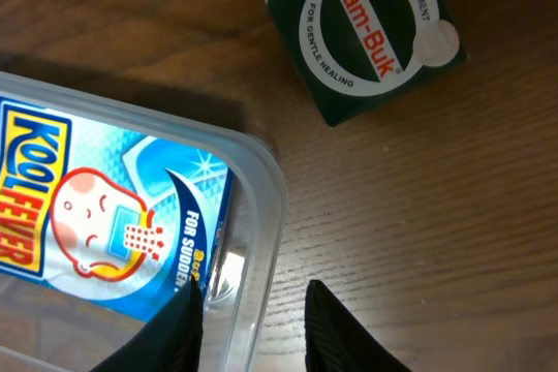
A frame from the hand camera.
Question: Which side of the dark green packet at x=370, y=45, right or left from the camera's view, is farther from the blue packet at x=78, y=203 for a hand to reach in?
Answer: Right.

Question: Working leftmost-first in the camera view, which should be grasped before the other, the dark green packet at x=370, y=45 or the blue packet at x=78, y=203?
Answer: The blue packet.

